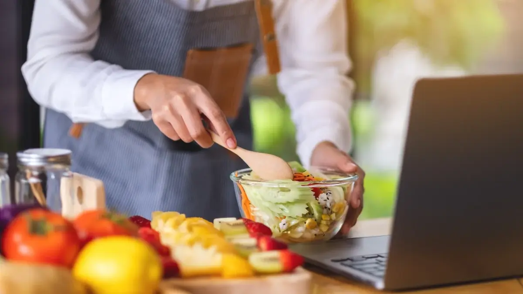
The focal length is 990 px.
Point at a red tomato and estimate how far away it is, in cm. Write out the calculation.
Location: (103, 225)
Opposite edges: (73, 224), (137, 226)
Apparent size = √((137 - 73)² + (226 - 224)²) = 64 px
Physical size ≈ 6.8 cm
Distance = focal length · physical size / apparent size = 990 · 6.8 / 64 = 105.2 cm
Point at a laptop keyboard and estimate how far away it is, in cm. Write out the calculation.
Location: (366, 263)
Opposite edges: (330, 260), (385, 265)
Apparent size = √((385 - 330)² + (265 - 260)²) = 55 px
Physical size ≈ 6.8 cm
Distance = focal length · physical size / apparent size = 990 · 6.8 / 55 = 122.4 cm
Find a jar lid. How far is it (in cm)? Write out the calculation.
Location: (44, 157)
Opposite edges: (16, 158), (70, 156)
Apparent size = √((70 - 16)² + (158 - 156)²) = 54 px
Physical size ≈ 6.5 cm
Distance = focal length · physical size / apparent size = 990 · 6.5 / 54 = 119.2 cm
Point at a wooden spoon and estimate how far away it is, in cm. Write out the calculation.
Location: (259, 161)
Opposite edges: (208, 131), (292, 177)
Apparent size = √((292 - 208)² + (177 - 131)²) = 96 px
Physical size ≈ 13.4 cm
Distance = focal length · physical size / apparent size = 990 · 13.4 / 96 = 138.2 cm
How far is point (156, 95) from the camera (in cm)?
150.6
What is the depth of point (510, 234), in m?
1.204
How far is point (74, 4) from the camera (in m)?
1.737
